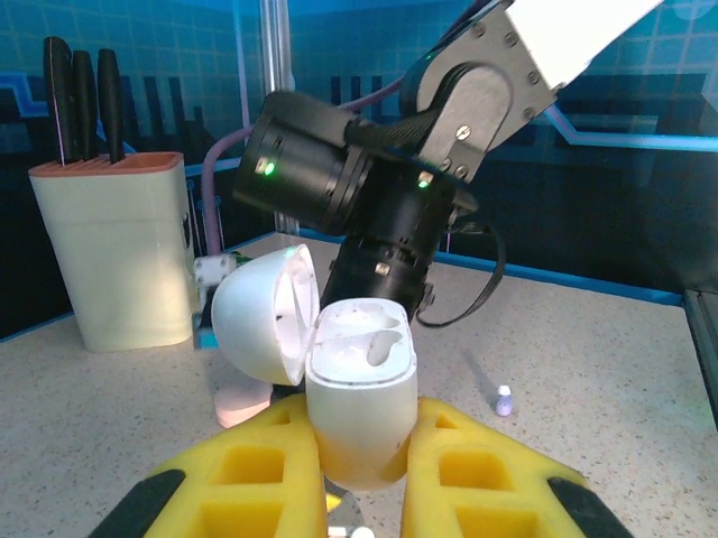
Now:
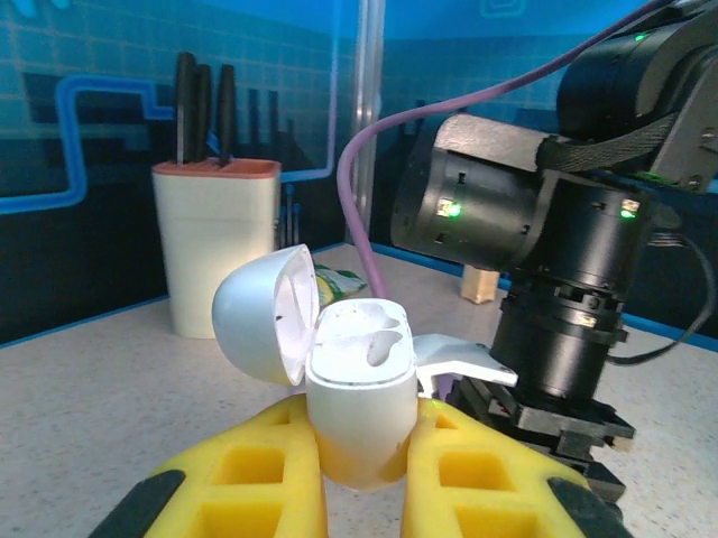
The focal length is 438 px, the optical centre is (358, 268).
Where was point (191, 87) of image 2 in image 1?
[66, 77]
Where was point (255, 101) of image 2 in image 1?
[154, 89]
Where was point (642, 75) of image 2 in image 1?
moved
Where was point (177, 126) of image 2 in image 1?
[56, 122]
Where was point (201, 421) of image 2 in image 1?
[114, 442]
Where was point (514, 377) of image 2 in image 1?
hidden
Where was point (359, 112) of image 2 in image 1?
hidden
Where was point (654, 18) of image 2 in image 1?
moved
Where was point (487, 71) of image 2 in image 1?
[396, 42]
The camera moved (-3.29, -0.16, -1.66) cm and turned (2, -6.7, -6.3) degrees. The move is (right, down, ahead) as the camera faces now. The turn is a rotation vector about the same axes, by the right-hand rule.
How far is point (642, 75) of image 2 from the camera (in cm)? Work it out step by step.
In image 1: it moved, so can't triangulate
Depth by eye ~ 17.7 cm
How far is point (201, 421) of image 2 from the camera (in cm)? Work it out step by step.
In image 1: (114, 442)
Lens distortion: small
Without the rotation = (114, 442) rotated by (-2, 6.7, 6.3) degrees = (157, 425)
Shift in x = 157 - 201 = -44 px
Pixels from centre = 157 - 358 = -201 px
Depth = (focal length * move right - pixels from centre * move ahead) / shift = (438 * (-3.29) - (-201) * (-1.66)) / (-44) = (-1441.02 - 333.66) / (-44) = -1774.68 / (-44) = 40.3 cm
